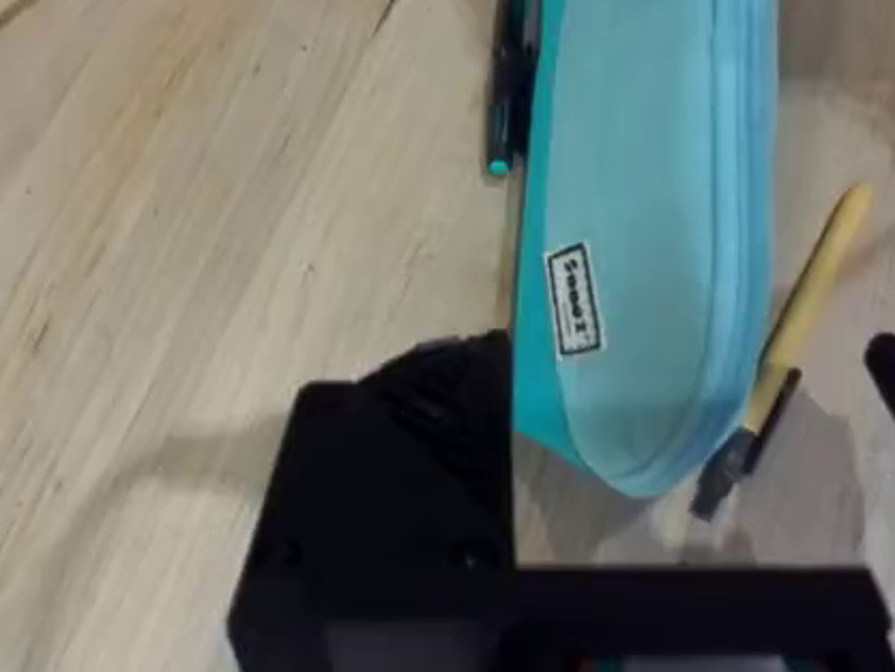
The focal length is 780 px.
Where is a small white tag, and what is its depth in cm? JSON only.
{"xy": [567, 263], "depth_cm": 22.5}
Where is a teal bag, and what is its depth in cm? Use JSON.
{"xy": [647, 211], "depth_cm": 20.1}
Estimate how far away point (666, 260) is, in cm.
19.6
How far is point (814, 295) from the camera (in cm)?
29.1
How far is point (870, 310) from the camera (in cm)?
29.7
